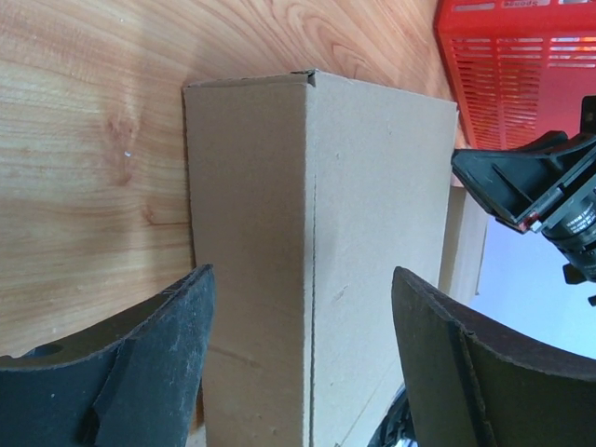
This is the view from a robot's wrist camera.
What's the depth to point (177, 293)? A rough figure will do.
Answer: 11 centimeters
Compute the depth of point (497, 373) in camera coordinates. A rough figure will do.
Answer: 7 centimeters
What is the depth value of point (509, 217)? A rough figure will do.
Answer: 36 centimeters
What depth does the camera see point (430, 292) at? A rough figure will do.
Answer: 12 centimeters
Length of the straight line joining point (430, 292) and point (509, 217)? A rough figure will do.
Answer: 28 centimeters
